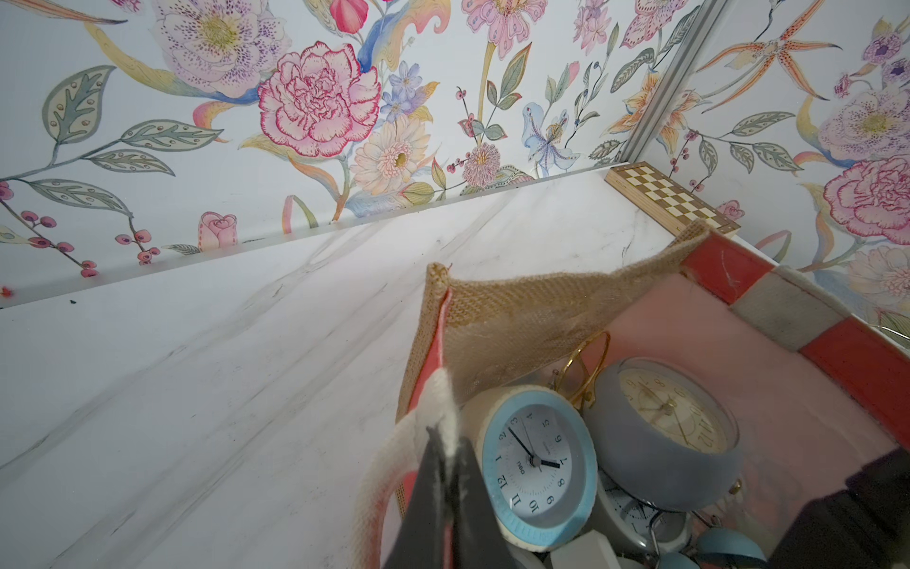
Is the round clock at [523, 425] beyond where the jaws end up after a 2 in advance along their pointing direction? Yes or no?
Yes
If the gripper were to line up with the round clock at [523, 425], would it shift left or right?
Right
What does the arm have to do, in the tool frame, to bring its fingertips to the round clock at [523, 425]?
Right: 1.7 in, down: 2.8 in, forward: 2.8 in
